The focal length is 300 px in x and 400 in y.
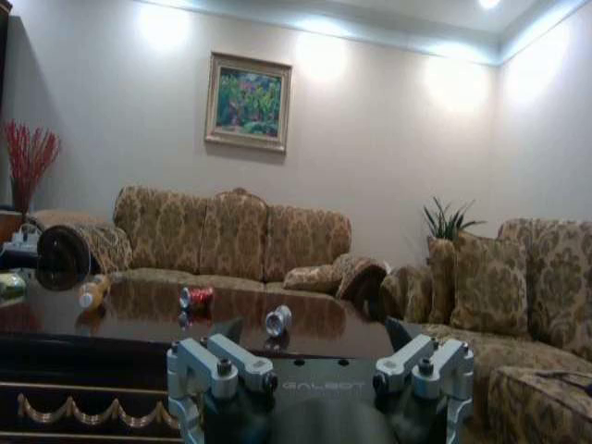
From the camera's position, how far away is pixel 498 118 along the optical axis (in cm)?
312.3

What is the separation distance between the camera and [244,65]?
2.930 metres

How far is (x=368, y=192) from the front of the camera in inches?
120.18

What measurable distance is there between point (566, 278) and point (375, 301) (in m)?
1.018

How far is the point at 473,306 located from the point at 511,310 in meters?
0.205

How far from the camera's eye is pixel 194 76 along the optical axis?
2894mm

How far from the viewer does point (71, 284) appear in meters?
1.253

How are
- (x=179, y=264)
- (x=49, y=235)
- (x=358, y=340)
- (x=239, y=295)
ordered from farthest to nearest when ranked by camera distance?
(x=179, y=264), (x=49, y=235), (x=239, y=295), (x=358, y=340)

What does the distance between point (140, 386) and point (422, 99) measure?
3180 mm

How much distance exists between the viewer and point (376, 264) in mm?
2061

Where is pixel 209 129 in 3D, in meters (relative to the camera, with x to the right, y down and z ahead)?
(-0.866, -0.703, 2.896)

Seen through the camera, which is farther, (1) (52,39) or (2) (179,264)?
(1) (52,39)

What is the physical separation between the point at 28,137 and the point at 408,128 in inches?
138.91

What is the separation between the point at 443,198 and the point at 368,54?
4.484ft

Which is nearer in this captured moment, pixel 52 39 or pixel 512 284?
pixel 512 284

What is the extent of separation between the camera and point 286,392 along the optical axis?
12.4cm

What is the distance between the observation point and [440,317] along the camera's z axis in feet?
5.390

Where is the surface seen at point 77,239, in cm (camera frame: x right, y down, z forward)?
(-142.6, 6.5, 190.9)

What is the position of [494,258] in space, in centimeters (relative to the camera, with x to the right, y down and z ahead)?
(105.2, 13.2, 160.1)

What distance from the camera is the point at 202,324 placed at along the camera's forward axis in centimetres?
94.5

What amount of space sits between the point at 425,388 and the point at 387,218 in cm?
306.4

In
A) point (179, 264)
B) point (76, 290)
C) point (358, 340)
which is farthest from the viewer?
point (179, 264)
